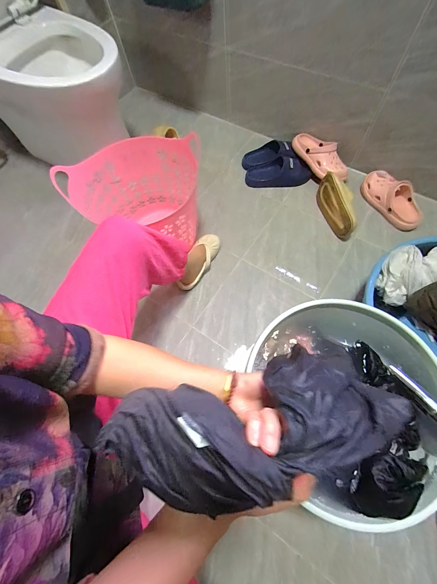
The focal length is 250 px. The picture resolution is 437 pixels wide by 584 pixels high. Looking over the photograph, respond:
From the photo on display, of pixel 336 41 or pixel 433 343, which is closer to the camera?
pixel 433 343

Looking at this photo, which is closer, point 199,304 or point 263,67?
point 199,304

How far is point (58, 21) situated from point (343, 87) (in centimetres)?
106.3

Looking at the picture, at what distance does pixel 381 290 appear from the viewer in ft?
2.27

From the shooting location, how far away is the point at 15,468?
0.632 ft

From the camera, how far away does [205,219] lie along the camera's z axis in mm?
1008

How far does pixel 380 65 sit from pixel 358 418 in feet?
3.55

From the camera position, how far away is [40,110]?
3.183 feet

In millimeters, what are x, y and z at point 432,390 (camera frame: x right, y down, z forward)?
(362, 166, 424)

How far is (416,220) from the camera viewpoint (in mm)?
952

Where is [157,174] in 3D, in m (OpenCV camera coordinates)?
(-0.219, -0.419, 0.901)

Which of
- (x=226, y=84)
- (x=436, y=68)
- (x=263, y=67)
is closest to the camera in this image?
(x=436, y=68)

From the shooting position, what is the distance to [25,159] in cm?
125.7

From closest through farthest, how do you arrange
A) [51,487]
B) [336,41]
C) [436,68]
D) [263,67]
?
[51,487] < [436,68] < [336,41] < [263,67]

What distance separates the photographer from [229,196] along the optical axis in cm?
108.5

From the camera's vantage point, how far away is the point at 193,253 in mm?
886

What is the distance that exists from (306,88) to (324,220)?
0.52m

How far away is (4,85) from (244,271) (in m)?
1.09

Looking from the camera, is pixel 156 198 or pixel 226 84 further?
pixel 226 84

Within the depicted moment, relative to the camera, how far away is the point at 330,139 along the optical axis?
1.07 metres

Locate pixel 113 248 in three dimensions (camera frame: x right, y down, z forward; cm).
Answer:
(-18.7, -7.6, 44.5)

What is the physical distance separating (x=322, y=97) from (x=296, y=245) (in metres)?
0.58

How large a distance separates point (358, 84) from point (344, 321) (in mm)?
901
